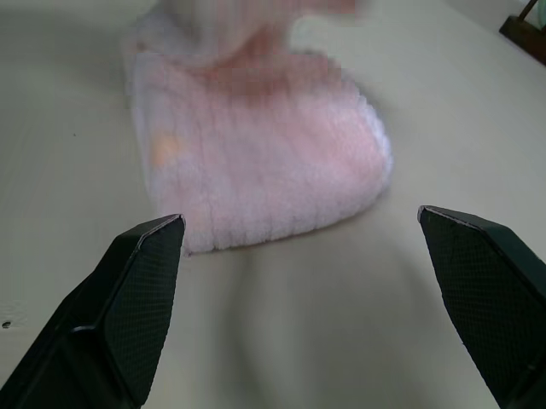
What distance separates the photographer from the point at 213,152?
16.5 centimetres

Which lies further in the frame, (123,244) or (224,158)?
(224,158)

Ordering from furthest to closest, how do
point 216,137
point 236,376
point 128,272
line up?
point 216,137 > point 236,376 > point 128,272

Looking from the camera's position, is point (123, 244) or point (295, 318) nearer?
point (123, 244)

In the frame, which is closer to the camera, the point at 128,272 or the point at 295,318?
the point at 128,272

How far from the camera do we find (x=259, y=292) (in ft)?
0.48

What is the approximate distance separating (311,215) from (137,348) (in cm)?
11.0

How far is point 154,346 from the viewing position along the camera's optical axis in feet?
0.25

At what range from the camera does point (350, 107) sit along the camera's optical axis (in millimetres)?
201

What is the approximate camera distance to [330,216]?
169 mm

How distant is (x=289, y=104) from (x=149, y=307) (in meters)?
0.15

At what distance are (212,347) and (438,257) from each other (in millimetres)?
89

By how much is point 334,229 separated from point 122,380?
126mm

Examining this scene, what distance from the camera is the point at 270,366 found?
5.11 inches

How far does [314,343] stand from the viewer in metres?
0.14

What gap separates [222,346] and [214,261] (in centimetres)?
3.6

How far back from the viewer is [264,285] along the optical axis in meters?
0.15

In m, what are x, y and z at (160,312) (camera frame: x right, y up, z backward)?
(-0.026, -0.026, -0.080)

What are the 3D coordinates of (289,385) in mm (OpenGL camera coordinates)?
(8, -69, -126)

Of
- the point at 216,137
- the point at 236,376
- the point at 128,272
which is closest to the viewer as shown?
the point at 128,272

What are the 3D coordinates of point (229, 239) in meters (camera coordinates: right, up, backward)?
(-0.018, -0.016, -0.152)

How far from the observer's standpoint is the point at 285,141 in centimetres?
18.1

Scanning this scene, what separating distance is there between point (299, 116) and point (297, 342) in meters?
0.12
